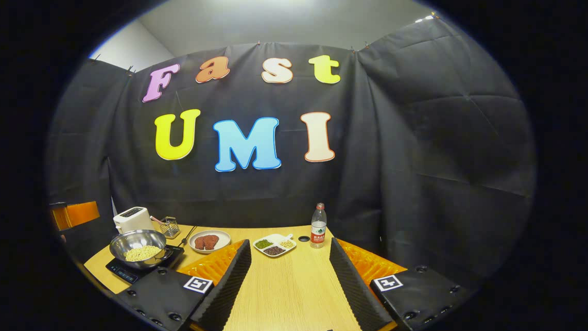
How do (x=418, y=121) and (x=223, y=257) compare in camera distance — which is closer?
(x=223, y=257)

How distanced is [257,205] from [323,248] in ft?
1.411

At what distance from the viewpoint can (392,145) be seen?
2.389 ft

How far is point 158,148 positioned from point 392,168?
128.4cm

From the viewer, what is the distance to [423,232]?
524mm

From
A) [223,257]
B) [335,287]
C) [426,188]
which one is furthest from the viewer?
[426,188]

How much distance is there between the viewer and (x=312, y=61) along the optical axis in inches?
33.07

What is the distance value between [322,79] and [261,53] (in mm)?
428

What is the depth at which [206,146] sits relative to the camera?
2.567 feet

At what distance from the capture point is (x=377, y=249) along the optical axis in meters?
0.823

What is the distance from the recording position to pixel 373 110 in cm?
83.2

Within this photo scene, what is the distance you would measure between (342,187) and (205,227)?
32.71 inches

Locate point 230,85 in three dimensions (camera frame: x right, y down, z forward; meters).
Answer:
(-0.344, -0.509, 0.773)

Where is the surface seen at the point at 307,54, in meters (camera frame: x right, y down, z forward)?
(0.089, -0.811, 0.838)

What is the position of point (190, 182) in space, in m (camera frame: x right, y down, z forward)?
(-0.572, 0.102, 0.782)

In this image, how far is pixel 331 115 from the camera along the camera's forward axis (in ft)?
2.821

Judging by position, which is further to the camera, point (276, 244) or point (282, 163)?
point (282, 163)

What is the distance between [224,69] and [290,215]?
3.401 ft

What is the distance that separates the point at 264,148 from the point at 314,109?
0.363 meters

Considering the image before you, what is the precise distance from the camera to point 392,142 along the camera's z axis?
72.6cm

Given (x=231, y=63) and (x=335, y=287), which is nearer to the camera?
(x=335, y=287)

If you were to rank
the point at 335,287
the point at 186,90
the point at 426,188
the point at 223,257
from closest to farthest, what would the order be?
the point at 223,257 → the point at 335,287 → the point at 426,188 → the point at 186,90

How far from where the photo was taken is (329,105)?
2.814ft
